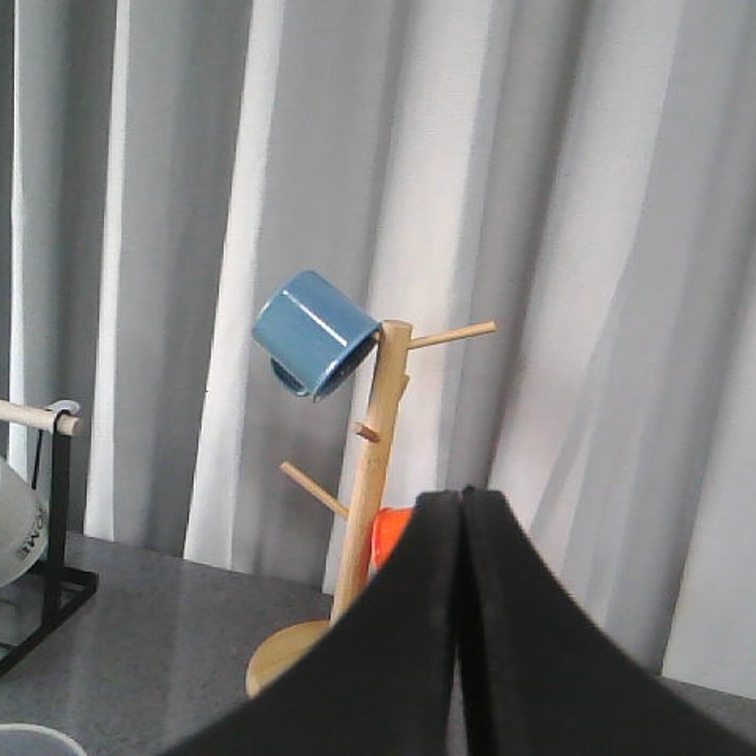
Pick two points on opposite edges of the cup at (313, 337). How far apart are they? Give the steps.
Physical size ~ 7.3 cm
Opposite edges: (271, 300), (350, 370)
Size in the image = sqrt((350 - 271)**2 + (370 - 300)**2) = 106 px
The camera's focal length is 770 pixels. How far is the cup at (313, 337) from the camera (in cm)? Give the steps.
Distance from the camera = focal length * physical size / size in the image = 770 * 7.3 / 106 = 53.0 cm
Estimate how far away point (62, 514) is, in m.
0.594
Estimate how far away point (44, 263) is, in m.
0.695
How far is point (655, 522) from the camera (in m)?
0.685
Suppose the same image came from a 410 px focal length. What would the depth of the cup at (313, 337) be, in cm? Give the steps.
Distance from the camera = focal length * physical size / size in the image = 410 * 7.3 / 106 = 28.2 cm
